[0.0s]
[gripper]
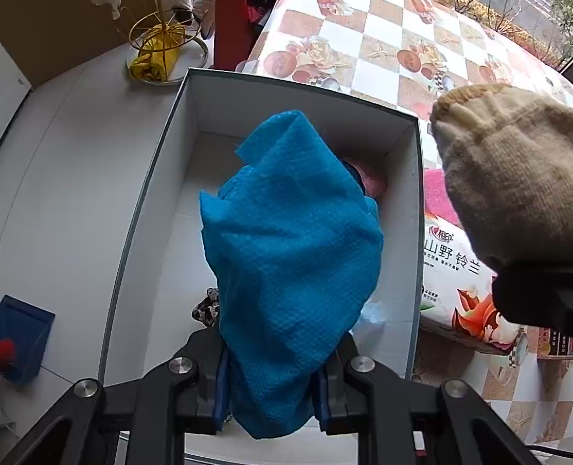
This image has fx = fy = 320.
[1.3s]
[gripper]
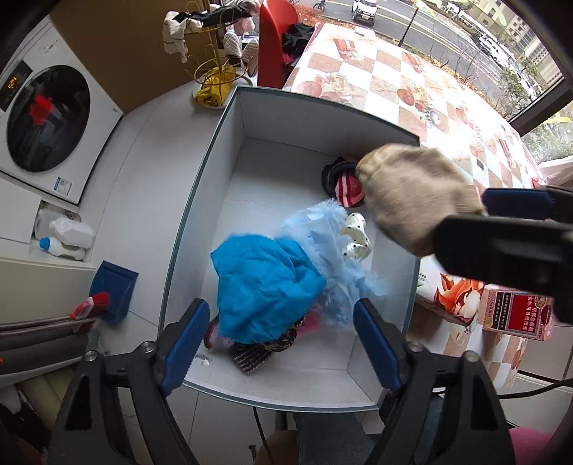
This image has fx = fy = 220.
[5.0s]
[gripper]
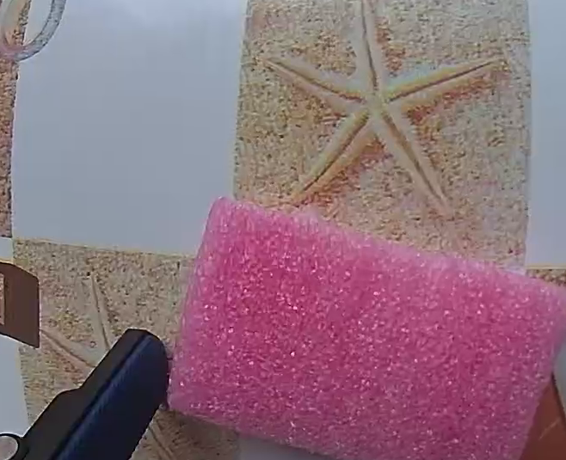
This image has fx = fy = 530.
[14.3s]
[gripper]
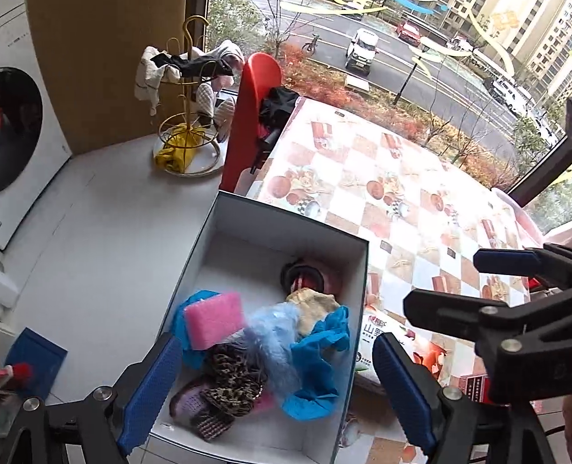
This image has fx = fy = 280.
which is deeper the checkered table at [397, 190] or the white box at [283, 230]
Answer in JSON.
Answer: {"result": "checkered table"}
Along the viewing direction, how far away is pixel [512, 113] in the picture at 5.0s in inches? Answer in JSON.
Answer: {"result_in": 3.9}
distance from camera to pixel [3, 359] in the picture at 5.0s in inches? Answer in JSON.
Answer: {"result_in": 5.1}
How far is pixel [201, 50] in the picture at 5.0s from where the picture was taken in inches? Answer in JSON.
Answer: {"result_in": 4.4}
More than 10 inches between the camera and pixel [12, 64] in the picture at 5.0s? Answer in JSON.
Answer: {"result": false}
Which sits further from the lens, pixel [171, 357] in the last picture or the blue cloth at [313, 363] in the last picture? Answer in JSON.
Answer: {"result": "blue cloth at [313, 363] in the last picture"}
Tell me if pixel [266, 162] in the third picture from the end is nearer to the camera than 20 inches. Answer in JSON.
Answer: {"result": true}
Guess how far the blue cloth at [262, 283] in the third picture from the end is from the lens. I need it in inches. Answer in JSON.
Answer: {"result_in": 5.5}
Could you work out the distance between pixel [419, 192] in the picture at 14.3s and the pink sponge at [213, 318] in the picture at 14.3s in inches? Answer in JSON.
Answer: {"result_in": 21.0}
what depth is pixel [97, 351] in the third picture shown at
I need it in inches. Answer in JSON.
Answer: {"result_in": 4.9}
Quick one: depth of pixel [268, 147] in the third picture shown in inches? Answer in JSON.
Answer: {"result_in": 4.4}
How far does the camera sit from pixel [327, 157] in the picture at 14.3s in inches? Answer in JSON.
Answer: {"result_in": 22.0}
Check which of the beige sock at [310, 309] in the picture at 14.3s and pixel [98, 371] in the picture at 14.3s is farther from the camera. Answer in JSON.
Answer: {"result": "pixel [98, 371] in the picture at 14.3s"}
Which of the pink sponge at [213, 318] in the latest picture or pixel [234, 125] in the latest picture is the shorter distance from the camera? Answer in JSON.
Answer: {"result": "pink sponge at [213, 318] in the latest picture"}
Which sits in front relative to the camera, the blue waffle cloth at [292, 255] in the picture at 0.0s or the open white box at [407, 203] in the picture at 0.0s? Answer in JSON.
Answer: {"result": "blue waffle cloth"}
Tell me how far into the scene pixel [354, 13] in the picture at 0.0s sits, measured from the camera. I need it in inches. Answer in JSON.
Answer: {"result_in": 16.4}
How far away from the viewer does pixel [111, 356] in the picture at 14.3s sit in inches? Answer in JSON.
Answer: {"result_in": 28.0}
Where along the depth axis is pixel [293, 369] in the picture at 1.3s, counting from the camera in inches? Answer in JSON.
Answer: {"result_in": 9.1}
